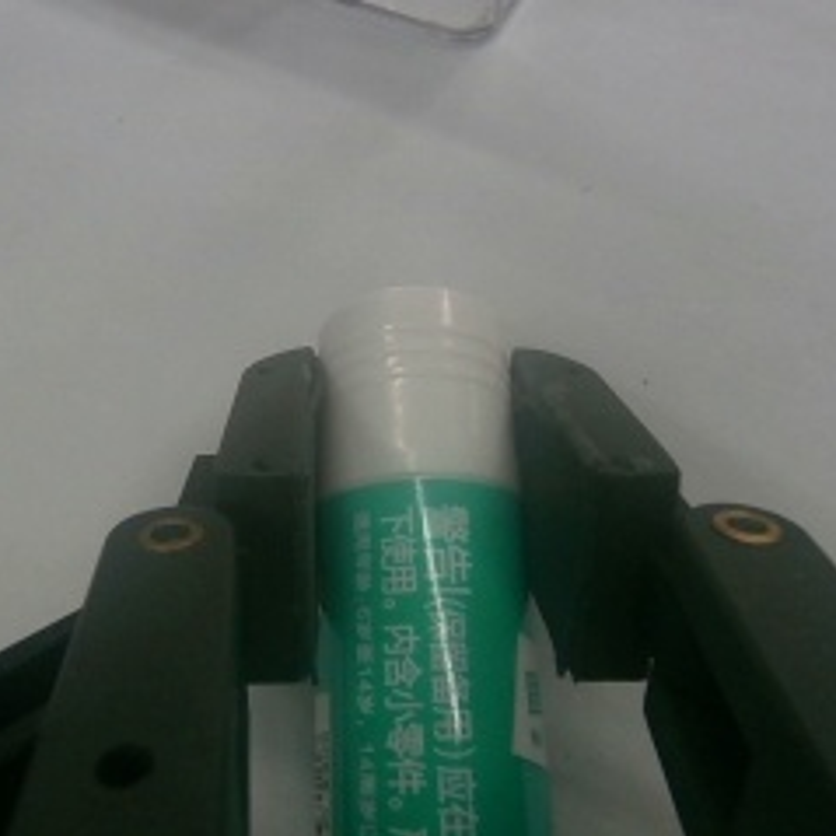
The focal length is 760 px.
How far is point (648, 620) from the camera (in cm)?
7.4
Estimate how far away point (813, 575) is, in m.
0.064
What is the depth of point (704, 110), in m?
0.143
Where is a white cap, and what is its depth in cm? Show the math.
Position in the image: (414, 351)
Edges: (326, 391), (505, 385)
Apparent size = sqrt((505 - 326)**2 + (391 - 385)**2) = 179 px
Physical size ~ 2.2 cm
Distance from the camera = focal length * physical size / apparent size = 760 * 2.2 / 179 = 9.3 cm
